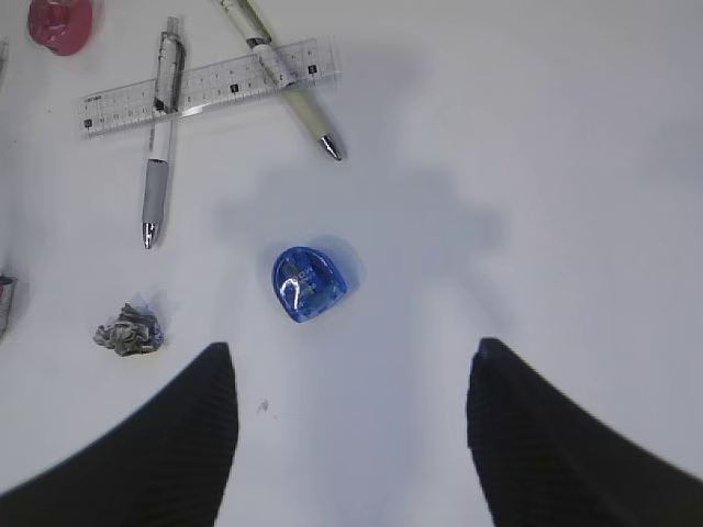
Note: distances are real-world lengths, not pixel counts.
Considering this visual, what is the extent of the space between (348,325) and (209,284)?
0.298 feet

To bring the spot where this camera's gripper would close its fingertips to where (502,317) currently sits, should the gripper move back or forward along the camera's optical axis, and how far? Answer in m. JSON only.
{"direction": "forward", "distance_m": 0.177}

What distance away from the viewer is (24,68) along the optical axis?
372mm

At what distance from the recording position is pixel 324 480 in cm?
30.9

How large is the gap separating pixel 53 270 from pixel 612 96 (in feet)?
1.167

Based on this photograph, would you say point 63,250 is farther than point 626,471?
Yes

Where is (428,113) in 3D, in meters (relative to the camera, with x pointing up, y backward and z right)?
(0.076, -0.316, 0.044)

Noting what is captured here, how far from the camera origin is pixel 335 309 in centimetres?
31.6

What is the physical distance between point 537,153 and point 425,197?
66 mm

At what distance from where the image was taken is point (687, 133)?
0.948ft

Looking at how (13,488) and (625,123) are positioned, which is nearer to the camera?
(625,123)

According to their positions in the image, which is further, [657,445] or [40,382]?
[40,382]

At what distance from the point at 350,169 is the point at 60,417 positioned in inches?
9.46

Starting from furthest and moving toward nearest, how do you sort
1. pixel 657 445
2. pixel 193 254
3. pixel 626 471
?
pixel 193 254 → pixel 657 445 → pixel 626 471

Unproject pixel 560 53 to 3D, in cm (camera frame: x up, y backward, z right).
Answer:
(10.7, -30.5, 11.7)

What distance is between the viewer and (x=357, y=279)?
31.5 centimetres

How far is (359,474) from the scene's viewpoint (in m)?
0.305

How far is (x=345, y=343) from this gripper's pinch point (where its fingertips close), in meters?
0.195

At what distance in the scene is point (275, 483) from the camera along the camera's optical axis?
31.4 centimetres

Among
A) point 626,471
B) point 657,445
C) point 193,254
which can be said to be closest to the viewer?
point 626,471

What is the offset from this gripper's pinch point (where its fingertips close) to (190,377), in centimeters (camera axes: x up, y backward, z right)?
(0.1, 2.2, -2.9)

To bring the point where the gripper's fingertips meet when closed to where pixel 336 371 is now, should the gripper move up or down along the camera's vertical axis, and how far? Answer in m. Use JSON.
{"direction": "down", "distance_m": 0.049}

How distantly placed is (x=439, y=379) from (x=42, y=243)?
0.885 feet

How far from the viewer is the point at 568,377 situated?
0.949 ft

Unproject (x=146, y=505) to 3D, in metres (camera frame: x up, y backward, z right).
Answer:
(-0.035, -0.072, -0.027)

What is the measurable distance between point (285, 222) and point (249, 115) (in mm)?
72

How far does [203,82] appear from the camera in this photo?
0.342 meters
